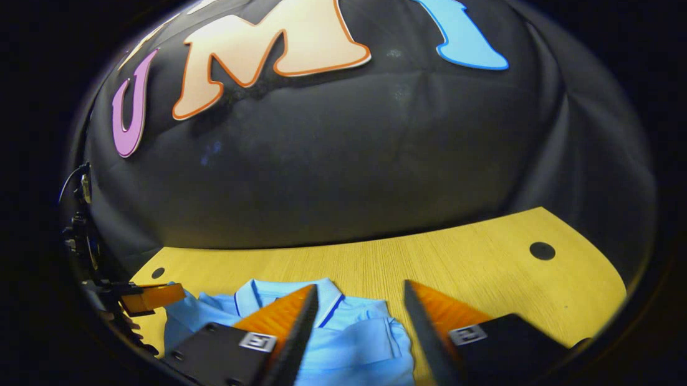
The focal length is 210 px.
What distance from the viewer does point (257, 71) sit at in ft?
0.740

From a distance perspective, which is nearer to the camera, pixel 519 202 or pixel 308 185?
pixel 308 185

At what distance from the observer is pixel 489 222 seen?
31.7 cm

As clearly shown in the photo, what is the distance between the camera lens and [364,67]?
234mm

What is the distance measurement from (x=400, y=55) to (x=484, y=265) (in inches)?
15.16

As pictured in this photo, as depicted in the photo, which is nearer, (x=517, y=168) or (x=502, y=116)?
(x=502, y=116)

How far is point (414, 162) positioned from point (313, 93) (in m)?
0.194

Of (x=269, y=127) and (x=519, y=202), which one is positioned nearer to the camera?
(x=269, y=127)

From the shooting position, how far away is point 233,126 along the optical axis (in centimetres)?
25.9

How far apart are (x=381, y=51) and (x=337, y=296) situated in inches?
15.85

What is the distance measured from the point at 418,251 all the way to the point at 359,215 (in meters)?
0.120

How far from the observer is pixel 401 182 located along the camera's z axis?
307mm

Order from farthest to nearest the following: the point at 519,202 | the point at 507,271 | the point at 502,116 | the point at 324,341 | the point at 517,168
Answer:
1. the point at 519,202
2. the point at 517,168
3. the point at 502,116
4. the point at 507,271
5. the point at 324,341

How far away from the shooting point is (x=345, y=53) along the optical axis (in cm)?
22.5

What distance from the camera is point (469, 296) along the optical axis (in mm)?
183

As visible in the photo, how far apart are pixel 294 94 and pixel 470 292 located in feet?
1.283

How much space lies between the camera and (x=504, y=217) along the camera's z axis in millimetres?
315

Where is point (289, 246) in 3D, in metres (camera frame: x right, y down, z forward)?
(-0.105, 0.116, 0.361)

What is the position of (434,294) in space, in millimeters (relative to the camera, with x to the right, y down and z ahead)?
(60, 77, 108)

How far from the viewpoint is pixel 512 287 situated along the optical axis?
0.164 metres

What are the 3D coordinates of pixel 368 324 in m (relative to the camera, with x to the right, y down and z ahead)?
(0.024, 0.156, 0.166)

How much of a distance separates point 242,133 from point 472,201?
42.7 centimetres

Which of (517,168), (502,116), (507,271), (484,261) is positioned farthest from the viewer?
(517,168)
